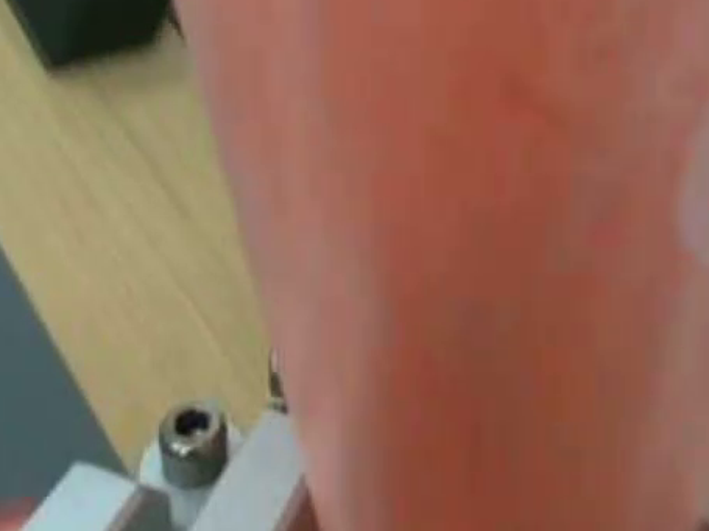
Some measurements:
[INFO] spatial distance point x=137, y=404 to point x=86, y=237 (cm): 11
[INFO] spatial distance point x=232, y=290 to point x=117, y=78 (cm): 18
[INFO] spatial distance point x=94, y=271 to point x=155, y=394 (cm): 9
